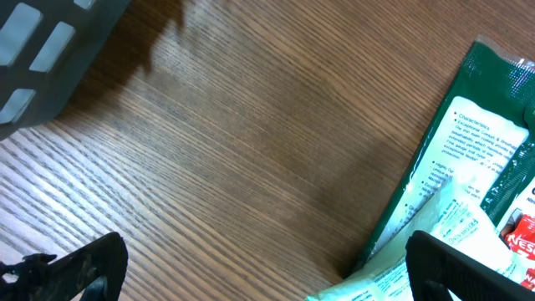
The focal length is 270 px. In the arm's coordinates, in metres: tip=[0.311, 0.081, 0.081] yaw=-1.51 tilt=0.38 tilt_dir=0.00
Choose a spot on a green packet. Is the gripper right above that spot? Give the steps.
Green packet: pixel (476, 132)
Spot straight below the gripper: (263, 189)
Gap right in the picture ≈ 0.139 m
Gap up in the picture ≈ 0.041 m
Picture right, in the arm's axes = (cos(yaw), sin(yaw)) = (cos(-1.51), sin(-1.51)) = (0.061, -0.998)
Picture up, in the arm's axes = (-sin(yaw), cos(yaw)) = (0.998, 0.061)
Move = gap right × picture right + gap up × picture up = 0.139 × (0.061, -0.998) + 0.041 × (0.998, 0.061) = (0.049, -0.136) m
New position = tip + move = (0.311, 0.081) + (0.049, -0.136) = (0.360, -0.055) m
Distance to move = √(0.049² + (-0.136)²) = 0.145 m
Lined up (within 0.02 m)? 0.145 ≥ 0.02, so no
